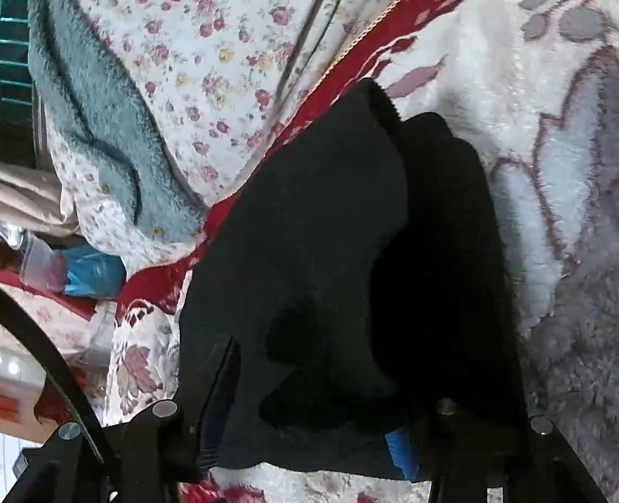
Prompt: At what distance from the camera does the point at column 140, row 34 appear (cm)?
Response: 39.5

Prompt: Find the real distance, not the image one, between the point at column 530, row 138 and the point at column 339, row 502. Report lengths in cm.
Response: 19.2

Prompt: The point at column 50, row 279 vs the point at column 339, row 502: how much deeper into the scene is the first (cm)?
Response: 81.9

Prompt: Estimate how far from the lens the point at column 385, row 218 is. Report lengths in cm.
Response: 9.1

